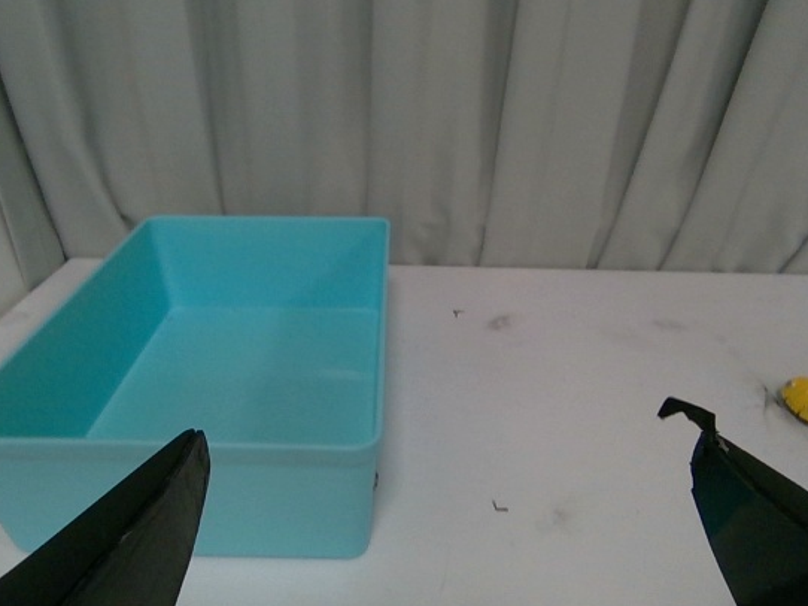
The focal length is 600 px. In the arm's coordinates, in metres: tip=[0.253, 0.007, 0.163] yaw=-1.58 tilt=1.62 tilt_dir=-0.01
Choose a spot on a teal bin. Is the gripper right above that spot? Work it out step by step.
Teal bin: pixel (257, 375)
Going straight down, the gripper lands: below the picture
Offset right in the picture ≈ -0.116 m
Offset up in the picture ≈ 0.362 m
Picture right, in the arm's axes = (cos(yaw), sin(yaw)) = (cos(-1.58), sin(-1.58)) = (-0.009, -1.000)
Picture up, in the arm's axes = (-sin(yaw), cos(yaw)) = (1.000, -0.009)
Move = offset right · picture right + offset up · picture up = -0.116 · (-0.009, -1.000) + 0.362 · (1.000, -0.009) = (0.363, 0.113) m
New position = tip + move = (0.253, 0.007) + (0.363, 0.113) = (0.616, 0.120) m
Distance to move = √(0.363² + 0.113²) = 0.380 m
Lined up (within 0.02 m)? 0.380 ≥ 0.02, so no
